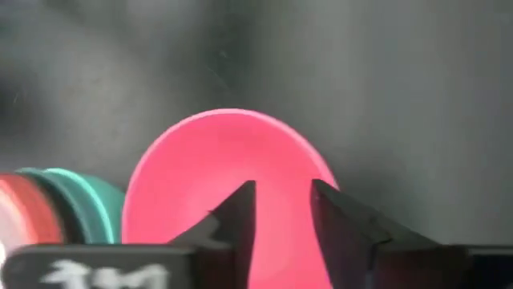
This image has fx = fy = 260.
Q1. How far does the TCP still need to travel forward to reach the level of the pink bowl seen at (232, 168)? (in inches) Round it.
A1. 3

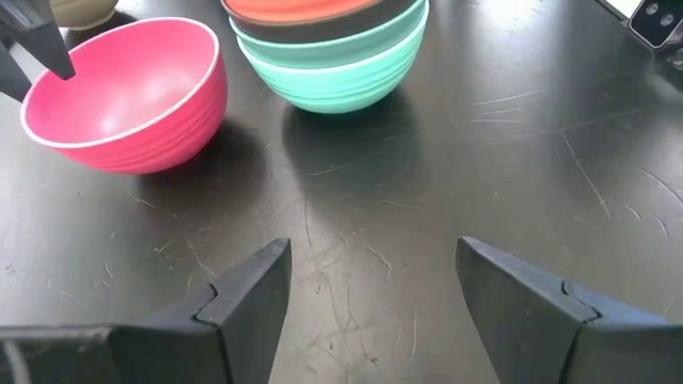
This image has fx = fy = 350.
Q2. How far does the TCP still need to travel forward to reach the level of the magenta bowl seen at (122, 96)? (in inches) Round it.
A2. 8

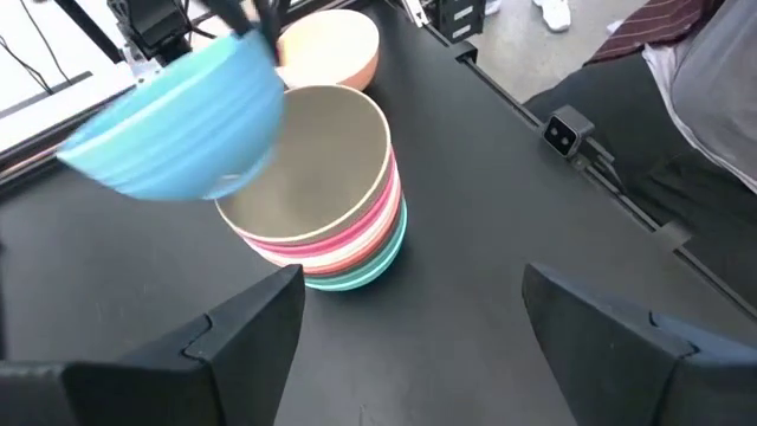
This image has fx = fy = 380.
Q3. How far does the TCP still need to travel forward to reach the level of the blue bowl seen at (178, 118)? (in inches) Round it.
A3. 4

